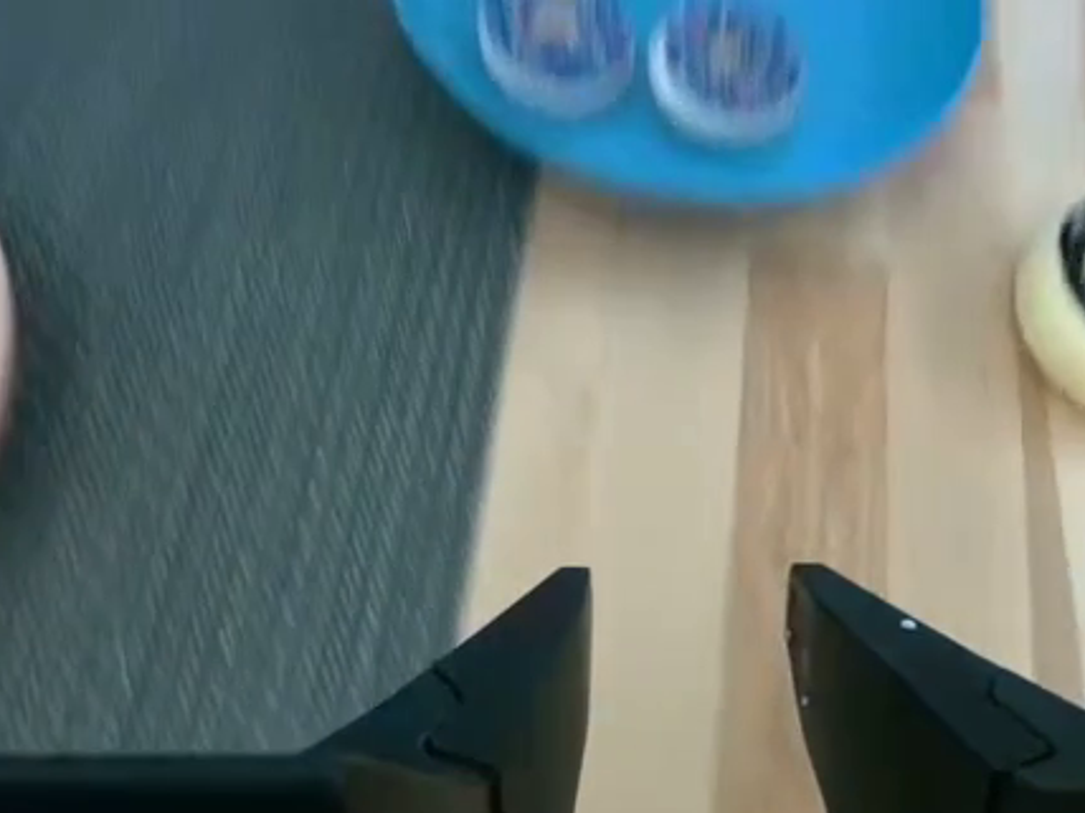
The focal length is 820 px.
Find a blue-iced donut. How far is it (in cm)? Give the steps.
Pixel: (556, 41)
Edges: (482, 58), (635, 58)
Span in the image = 635 − 482 = 153 px
Physical span ≈ 4.5 cm
Depth = focal length × physical span / span in the image = 820 × 4.5 / 153 = 24.1 cm
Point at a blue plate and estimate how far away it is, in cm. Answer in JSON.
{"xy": [888, 49], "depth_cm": 27.1}
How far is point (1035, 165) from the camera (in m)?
0.27
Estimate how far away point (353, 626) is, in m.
0.20
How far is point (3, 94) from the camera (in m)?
0.23
